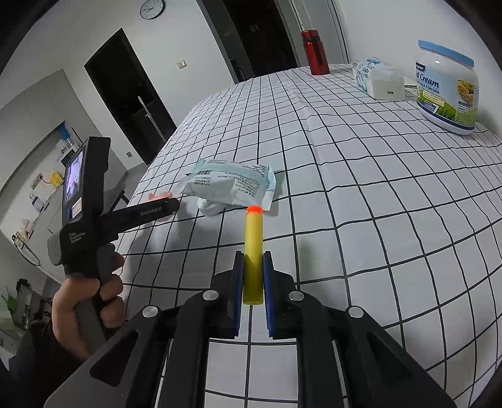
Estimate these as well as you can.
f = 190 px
I need the length of the pale blue mask packet @ (234,183). Report lengths in inches. A rough figure will do. Return JSON. -> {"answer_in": 4}
